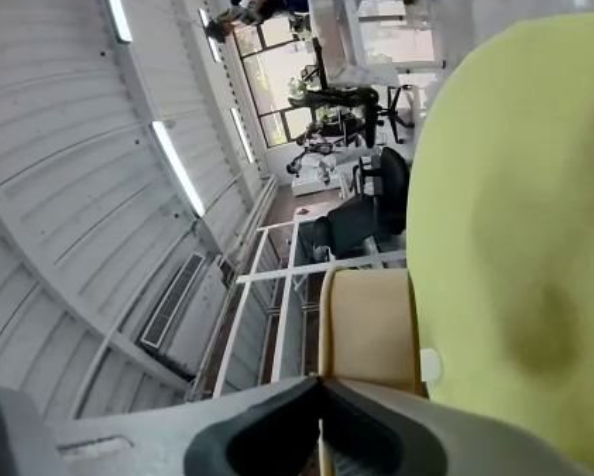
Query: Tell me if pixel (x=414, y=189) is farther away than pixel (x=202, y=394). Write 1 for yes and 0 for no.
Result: 0
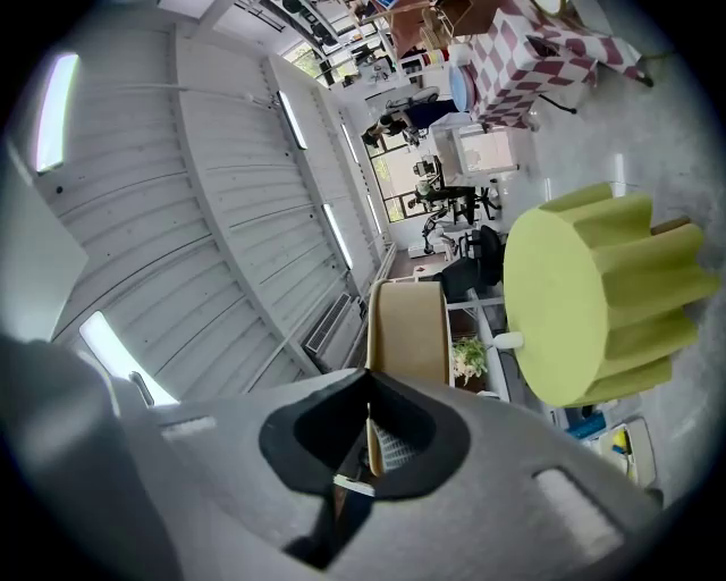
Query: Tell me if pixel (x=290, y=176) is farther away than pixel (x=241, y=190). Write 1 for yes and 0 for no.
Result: 1
